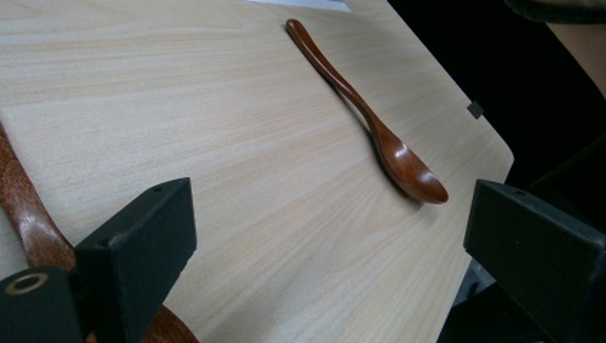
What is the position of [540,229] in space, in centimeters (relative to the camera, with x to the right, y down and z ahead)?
(5.4, 1.3, 6.9)

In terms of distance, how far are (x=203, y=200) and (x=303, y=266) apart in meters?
0.054

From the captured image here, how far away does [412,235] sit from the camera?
20.2 cm

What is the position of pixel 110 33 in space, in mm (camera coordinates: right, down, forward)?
(-94, -68, 152)

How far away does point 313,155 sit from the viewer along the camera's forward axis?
0.620 ft

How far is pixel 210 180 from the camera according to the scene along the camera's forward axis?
0.140 metres

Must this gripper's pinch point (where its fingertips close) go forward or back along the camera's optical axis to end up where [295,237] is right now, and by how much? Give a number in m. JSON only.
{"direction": "forward", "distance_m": 0.037}

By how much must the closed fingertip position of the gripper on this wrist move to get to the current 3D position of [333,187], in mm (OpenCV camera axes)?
(8, 3, 71)

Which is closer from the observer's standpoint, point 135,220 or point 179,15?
point 135,220

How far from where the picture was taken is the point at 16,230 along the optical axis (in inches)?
3.39

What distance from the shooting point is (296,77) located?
0.729 feet

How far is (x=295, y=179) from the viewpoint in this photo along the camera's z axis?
170 mm

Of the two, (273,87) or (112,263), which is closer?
(112,263)

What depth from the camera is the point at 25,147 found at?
0.106 meters

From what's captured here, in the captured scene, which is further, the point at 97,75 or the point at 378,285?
the point at 378,285

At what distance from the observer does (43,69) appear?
0.124 m

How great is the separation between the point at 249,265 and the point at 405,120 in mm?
214

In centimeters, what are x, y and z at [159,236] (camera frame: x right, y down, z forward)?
(-3.4, 1.5, 7.3)

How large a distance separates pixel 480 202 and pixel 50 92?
160 millimetres

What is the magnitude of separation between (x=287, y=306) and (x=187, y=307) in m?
0.041

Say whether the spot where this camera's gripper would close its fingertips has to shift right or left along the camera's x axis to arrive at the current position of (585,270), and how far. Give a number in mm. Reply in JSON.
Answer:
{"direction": "right", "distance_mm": 44}

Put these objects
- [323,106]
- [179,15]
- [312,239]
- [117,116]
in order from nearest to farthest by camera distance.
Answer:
[117,116] < [312,239] < [179,15] < [323,106]

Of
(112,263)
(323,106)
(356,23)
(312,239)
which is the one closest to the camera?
(112,263)

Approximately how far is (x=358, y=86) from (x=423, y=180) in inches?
4.03

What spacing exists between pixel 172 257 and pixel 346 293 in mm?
96

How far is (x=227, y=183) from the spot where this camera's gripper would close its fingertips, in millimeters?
55

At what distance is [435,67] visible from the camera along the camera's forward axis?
0.429 metres
